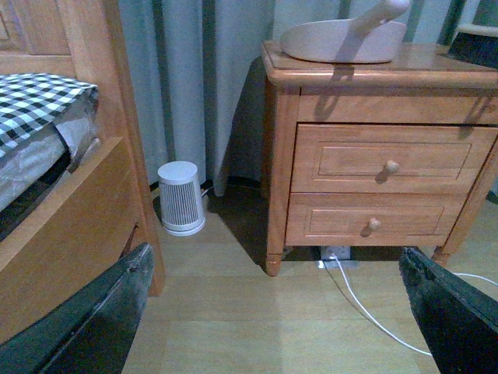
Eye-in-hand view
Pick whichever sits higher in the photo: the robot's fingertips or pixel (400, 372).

The robot's fingertips.

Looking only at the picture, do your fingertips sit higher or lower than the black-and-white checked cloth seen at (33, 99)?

Lower.

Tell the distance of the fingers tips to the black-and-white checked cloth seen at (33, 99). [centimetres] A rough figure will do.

~40 centimetres.

